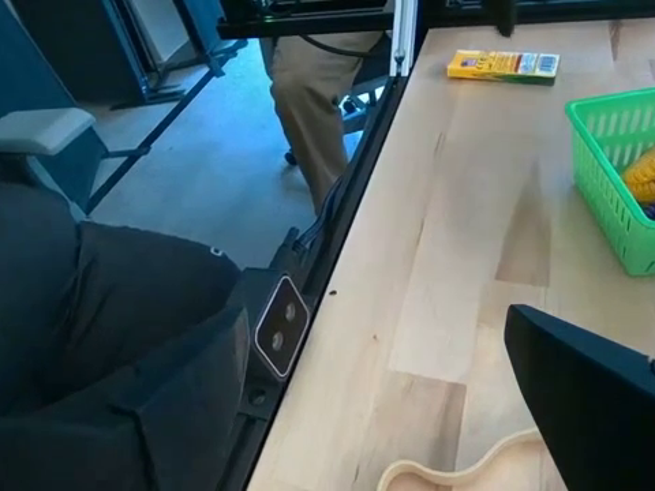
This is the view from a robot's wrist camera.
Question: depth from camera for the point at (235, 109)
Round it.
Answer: 224 cm.

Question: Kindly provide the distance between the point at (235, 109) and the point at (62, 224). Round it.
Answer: 174 cm.

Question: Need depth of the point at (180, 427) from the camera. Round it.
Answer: 7 cm.

